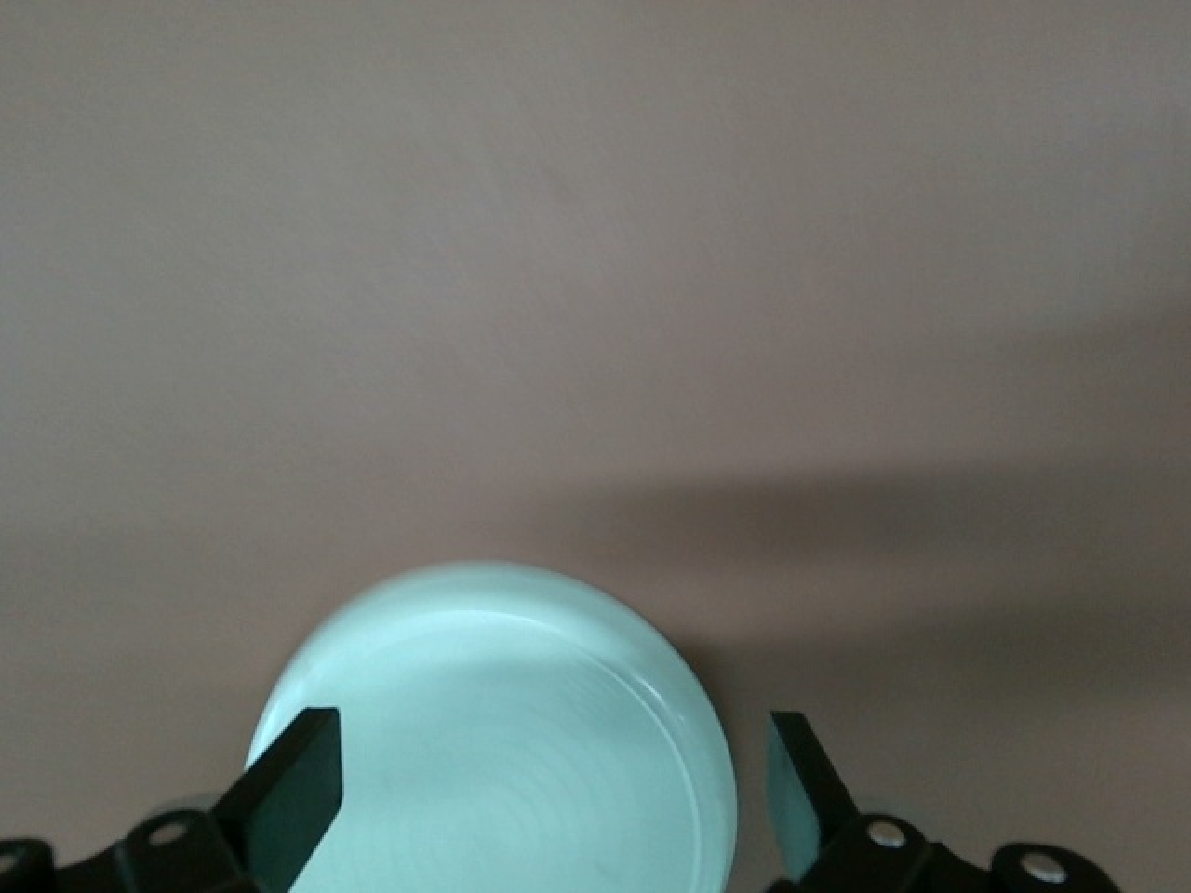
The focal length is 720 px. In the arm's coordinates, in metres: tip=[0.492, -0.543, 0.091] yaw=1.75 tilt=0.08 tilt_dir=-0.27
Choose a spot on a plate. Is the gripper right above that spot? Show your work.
Plate: pixel (535, 745)
Where the gripper would land: (575, 618)
Offset right in the image ≈ -0.013 m
Offset up in the image ≈ -0.039 m
Image right, in the arm's axes = (cos(yaw), sin(yaw)) = (cos(1.75), sin(1.75)) = (-0.178, 0.984)
Image up, in the arm's axes = (-sin(yaw), cos(yaw)) = (-0.984, -0.178)
Move = offset right * image right + offset up * image up = -0.013 * (-0.178, 0.984) + (-0.039) * (-0.984, -0.178) = (0.041, -0.006) m
New position = tip + move = (0.492, -0.543) + (0.041, -0.006) = (0.533, -0.549) m
Length of the move = sqrt(0.041^2 + (-0.006)^2) = 0.041 m
Lined up (within 0.02 m)? 0.041 >= 0.02, so no
